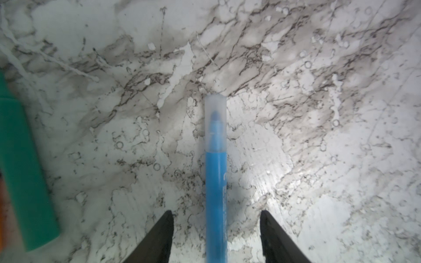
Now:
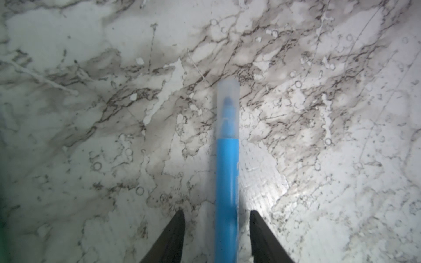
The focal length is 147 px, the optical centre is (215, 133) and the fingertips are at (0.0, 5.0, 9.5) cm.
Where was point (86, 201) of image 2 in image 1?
[112, 175]
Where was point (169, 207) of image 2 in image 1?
[182, 181]
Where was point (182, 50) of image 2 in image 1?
[190, 33]
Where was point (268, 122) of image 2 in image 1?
[275, 104]
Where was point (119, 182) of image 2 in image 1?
[138, 159]
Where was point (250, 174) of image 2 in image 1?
[256, 154]
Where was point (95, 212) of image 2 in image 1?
[121, 184]
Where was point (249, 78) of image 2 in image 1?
[257, 60]
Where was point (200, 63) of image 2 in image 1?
[209, 46]
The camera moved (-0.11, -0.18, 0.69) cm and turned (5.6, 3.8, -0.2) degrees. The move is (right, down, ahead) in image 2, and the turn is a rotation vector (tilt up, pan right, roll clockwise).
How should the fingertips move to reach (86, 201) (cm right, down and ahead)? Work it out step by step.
Same point in image 1: (112, 175)
Lens distortion: small
With the camera's turn undone = (112, 175) rotated by (-5.6, -3.8, 0.2) degrees = (93, 193)
Shift in y = 193 - 201 = -8 px, too small to triangulate
Depth by eye ≈ 9.2 cm
Right of the camera ≈ -8.1 cm
Down from the camera ≈ 4.0 cm
Offset = (right, down, depth) - fingertips = (-8.1, 4.0, 9.2) - (0.0, 5.0, 9.5) = (-8.1, -1.0, -0.3) cm
Between the fingers? no
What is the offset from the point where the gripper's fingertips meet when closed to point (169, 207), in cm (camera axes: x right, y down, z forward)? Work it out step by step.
Same point in image 1: (182, 181)
Lens distortion: small
With the camera's turn undone = (182, 181) rotated by (-5.6, -3.8, 0.2) degrees = (170, 198)
Shift in y = 198 - 207 = -9 px, too small to triangulate
Depth by eye ≈ 9.7 cm
Right of the camera ≈ -3.0 cm
Down from the camera ≈ 4.5 cm
Offset = (right, down, depth) - fingertips = (-3.0, 4.5, 9.7) - (0.0, 5.0, 9.5) = (-3.0, -0.5, 0.2) cm
Between the fingers? maybe
